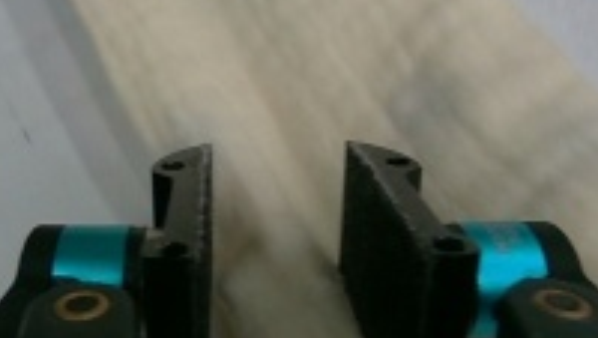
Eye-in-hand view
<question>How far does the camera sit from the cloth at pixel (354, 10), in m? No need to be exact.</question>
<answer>~0.14 m</answer>
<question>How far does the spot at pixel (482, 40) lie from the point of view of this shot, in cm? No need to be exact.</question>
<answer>~14 cm</answer>
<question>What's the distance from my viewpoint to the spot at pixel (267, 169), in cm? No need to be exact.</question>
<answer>~11 cm</answer>
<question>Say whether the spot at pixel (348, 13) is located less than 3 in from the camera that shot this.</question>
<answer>Nope</answer>
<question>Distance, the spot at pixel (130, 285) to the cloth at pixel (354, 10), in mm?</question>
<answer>~89 mm</answer>
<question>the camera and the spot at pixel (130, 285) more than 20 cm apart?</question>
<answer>Nope</answer>
